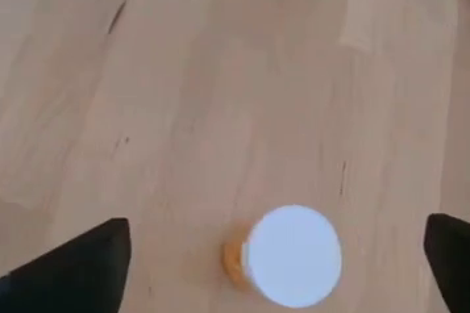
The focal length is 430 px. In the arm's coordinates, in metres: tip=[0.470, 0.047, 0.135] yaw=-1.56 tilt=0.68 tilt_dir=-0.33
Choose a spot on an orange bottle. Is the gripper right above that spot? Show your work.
Orange bottle: pixel (281, 257)
Going straight down, the gripper lands at: (195, 260)
Error right in the image ≈ 0.027 m
Error up in the image ≈ -0.001 m
Image right, in the arm's axes = (cos(yaw), sin(yaw)) = (cos(-1.56), sin(-1.56)) = (0.011, -1.000)
Image up, in the arm's axes = (-sin(yaw), cos(yaw)) = (1.000, 0.011)
Move = error right · image right + error up · image up = 0.027 · (0.011, -1.000) + (-0.001) · (1.000, 0.011) = (-0.001, -0.027) m
Target = tip + move = (0.470, 0.047) + (-0.001, -0.027) = (0.469, 0.020) m
Length of the move = √((-0.001)² + (-0.027)²) = 0.027 m
Lined up (within 0.02 m)? 0.027 ≥ 0.02, so no
